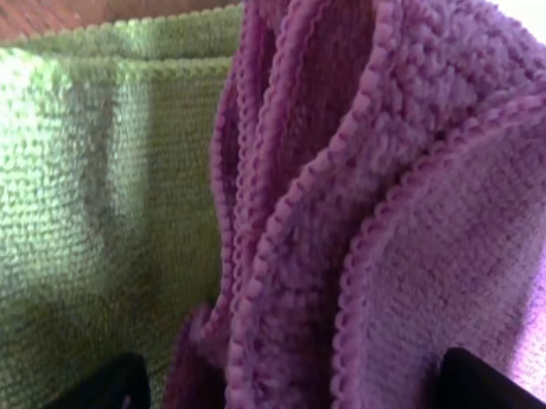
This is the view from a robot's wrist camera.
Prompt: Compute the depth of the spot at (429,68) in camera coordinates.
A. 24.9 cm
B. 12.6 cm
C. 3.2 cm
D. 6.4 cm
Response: D

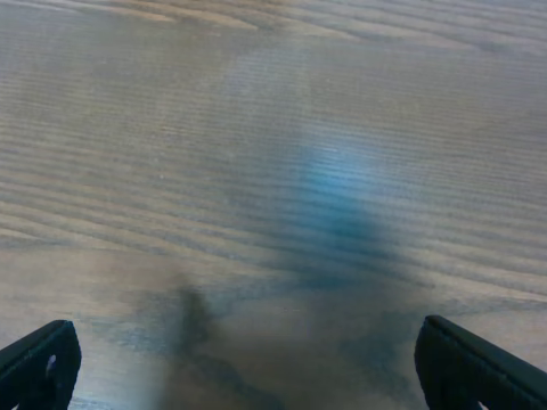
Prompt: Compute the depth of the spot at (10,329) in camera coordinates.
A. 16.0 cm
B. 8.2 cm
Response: A

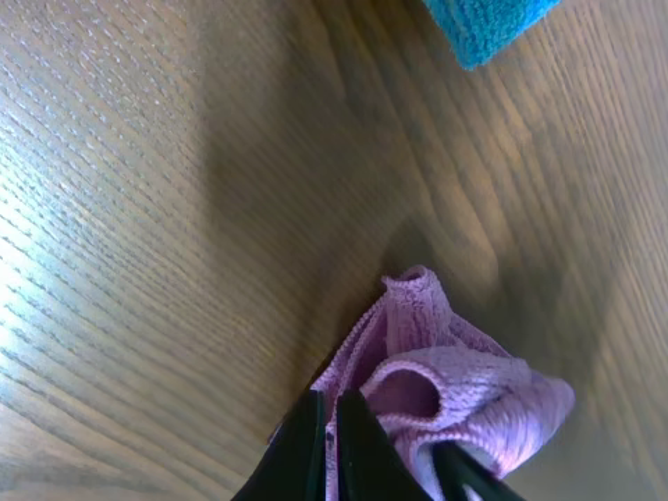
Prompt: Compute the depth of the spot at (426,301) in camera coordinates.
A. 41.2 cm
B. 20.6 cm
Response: B

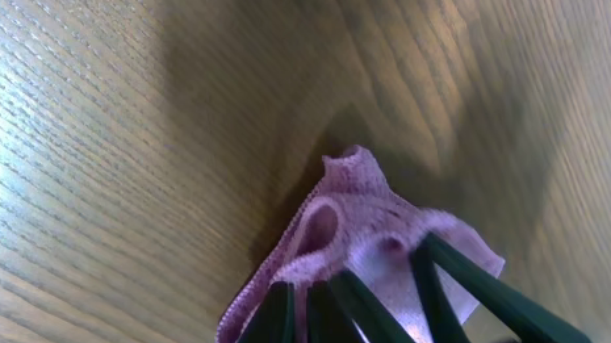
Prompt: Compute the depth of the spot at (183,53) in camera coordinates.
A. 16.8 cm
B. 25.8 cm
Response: A

